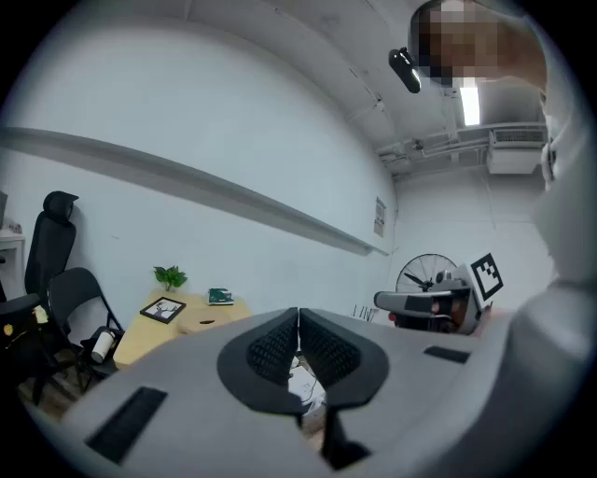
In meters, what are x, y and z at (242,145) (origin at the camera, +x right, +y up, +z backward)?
(-0.375, 0.629, -0.805)

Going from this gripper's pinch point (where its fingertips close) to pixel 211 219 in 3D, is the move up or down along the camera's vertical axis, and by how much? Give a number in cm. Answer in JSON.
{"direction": "up", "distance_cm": 18.3}

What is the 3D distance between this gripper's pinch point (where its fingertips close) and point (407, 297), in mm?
143

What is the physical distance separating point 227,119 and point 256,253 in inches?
39.20

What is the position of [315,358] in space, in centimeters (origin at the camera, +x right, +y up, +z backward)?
(1.1, -8.1, -7.9)

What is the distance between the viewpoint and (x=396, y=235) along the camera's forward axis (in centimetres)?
245.8

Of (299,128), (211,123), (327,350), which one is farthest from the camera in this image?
(299,128)

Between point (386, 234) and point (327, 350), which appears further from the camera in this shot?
point (386, 234)

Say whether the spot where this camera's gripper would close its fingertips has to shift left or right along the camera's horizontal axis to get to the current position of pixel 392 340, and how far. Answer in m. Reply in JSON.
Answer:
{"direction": "right", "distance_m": 0.036}

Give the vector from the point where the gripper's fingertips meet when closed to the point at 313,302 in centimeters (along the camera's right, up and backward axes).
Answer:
(15.1, -63.5, -132.6)

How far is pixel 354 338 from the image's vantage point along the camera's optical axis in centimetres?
6.1

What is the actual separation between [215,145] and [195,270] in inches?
31.86

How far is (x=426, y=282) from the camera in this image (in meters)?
1.23

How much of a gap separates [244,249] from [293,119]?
120.6 cm

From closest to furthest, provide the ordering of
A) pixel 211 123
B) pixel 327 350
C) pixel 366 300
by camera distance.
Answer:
pixel 327 350, pixel 211 123, pixel 366 300

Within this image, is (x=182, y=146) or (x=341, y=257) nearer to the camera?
(x=182, y=146)

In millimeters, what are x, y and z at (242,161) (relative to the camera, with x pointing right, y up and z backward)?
(-369, 500, -809)

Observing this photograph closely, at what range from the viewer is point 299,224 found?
4.287 ft

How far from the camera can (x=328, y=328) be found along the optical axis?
0.252 feet

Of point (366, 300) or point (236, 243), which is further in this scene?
point (366, 300)

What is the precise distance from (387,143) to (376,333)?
290.5 centimetres

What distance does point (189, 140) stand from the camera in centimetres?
60.0

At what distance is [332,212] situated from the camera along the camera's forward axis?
4.417 feet

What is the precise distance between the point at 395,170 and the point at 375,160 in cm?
78.2

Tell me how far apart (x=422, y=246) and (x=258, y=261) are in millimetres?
2668

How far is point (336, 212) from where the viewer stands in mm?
1379

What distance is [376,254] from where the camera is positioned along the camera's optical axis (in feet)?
7.60
